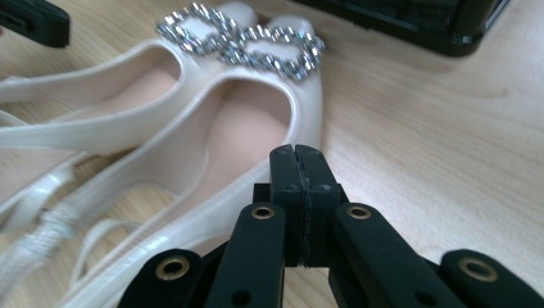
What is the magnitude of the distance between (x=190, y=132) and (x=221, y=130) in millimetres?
25

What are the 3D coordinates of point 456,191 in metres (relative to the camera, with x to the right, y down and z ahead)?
(0.095, 0.019, 0.142)

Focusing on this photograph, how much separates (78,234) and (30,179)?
0.061 meters

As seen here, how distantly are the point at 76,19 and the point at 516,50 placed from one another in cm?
39.6

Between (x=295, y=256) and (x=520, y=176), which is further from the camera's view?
(x=520, y=176)

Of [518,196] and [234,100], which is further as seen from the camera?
[234,100]

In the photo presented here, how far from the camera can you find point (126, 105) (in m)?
0.211

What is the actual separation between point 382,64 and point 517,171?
3.72 inches

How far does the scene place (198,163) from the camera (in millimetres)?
186

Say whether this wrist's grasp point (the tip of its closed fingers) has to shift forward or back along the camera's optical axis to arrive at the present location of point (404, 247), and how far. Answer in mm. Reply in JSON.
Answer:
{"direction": "back", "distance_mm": 53}

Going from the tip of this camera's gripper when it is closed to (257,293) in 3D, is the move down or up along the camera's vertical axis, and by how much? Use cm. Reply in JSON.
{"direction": "down", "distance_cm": 1.6}

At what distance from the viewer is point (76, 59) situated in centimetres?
27.6

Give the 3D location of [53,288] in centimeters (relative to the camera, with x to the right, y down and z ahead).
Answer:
(-14.4, 8.8, 18.3)

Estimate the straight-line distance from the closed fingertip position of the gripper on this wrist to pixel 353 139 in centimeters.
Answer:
7.1

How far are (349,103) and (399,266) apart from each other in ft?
0.452

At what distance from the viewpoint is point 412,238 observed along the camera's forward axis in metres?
0.139

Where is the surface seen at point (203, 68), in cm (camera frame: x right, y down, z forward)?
(-4.2, -5.4, 17.3)

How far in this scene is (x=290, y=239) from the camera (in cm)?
7.9

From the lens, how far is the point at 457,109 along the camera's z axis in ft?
0.517

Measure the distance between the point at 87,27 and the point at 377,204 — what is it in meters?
0.332

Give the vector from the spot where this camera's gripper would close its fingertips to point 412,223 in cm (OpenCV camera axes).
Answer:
(6.3, 2.7, 2.9)

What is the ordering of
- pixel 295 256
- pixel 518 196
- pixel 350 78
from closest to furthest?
pixel 295 256 → pixel 518 196 → pixel 350 78

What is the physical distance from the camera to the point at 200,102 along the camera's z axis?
0.575 ft

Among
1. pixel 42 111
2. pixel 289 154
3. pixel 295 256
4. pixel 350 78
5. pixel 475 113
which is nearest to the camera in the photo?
pixel 295 256

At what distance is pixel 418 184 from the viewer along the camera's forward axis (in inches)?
5.82

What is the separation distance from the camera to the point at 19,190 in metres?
0.148

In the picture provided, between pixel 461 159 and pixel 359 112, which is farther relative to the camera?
pixel 359 112
